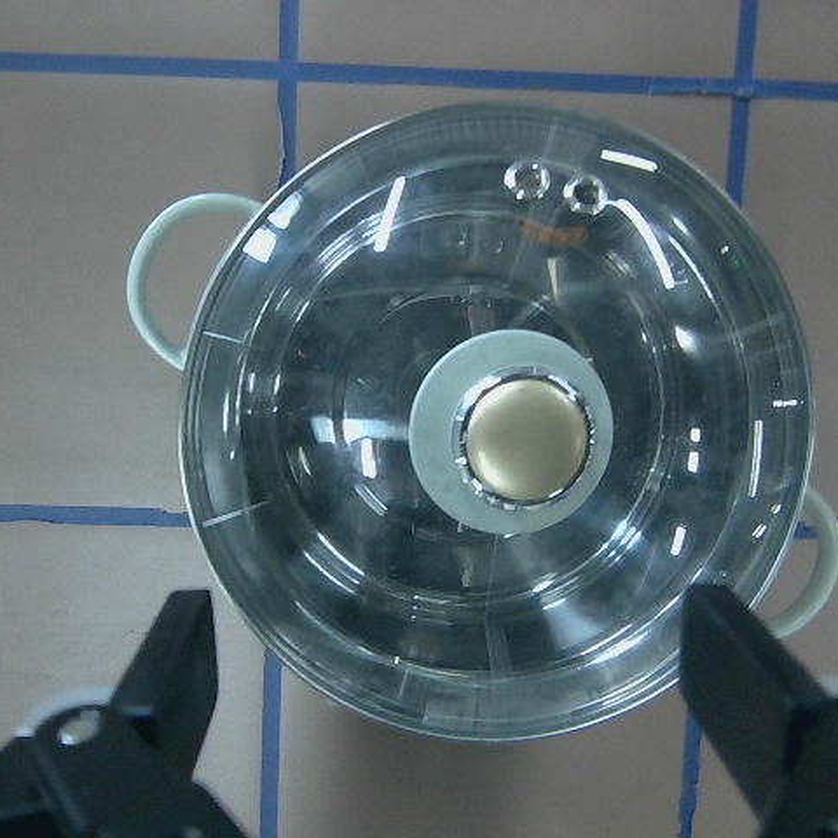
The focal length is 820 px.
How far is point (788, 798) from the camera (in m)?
0.081
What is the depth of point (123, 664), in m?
0.450
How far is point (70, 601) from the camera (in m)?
0.446
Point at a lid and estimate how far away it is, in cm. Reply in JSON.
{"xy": [500, 400], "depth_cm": 25.0}
